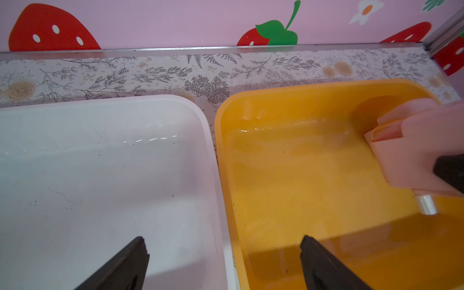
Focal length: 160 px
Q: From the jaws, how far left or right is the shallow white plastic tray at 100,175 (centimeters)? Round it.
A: 18 centimeters left
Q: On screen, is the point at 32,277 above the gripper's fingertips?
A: No
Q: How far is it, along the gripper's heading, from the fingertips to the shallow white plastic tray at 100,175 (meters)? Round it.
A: About 0.12 meters
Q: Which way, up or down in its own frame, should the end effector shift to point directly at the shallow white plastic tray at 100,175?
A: Down
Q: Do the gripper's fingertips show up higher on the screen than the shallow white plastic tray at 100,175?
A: No
